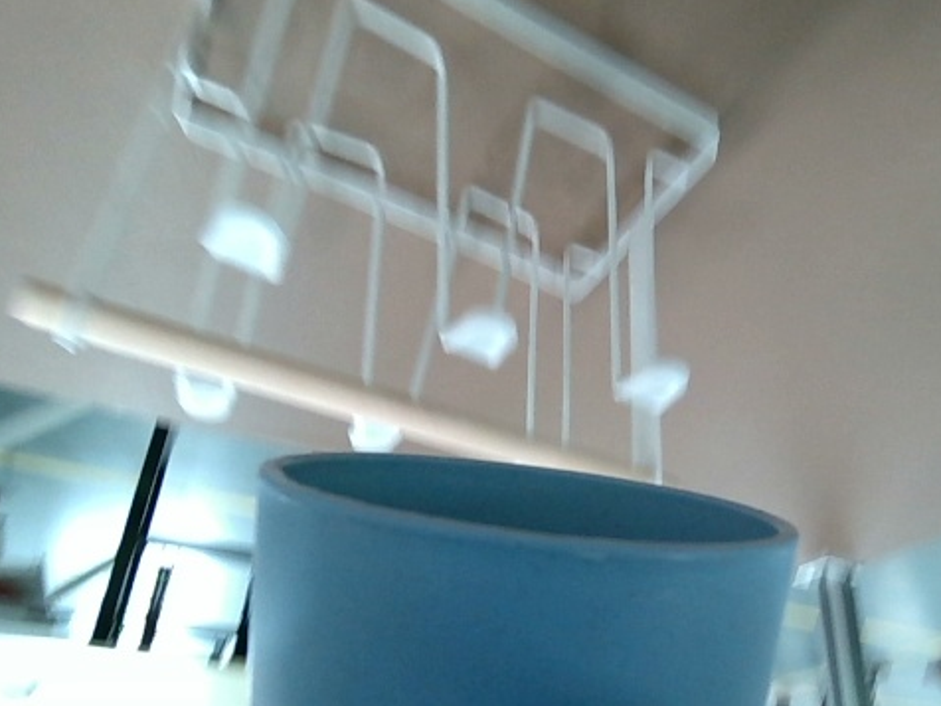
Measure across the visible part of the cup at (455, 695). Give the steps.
Actual size ≈ 6.3 cm
Opposite edges: (251, 689), (765, 705)
Size in the image = sqrt((765 - 251)^2 + (705 - 689)^2) = 514 px
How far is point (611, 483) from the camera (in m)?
0.14
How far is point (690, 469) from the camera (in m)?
0.69
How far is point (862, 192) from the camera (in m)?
0.40
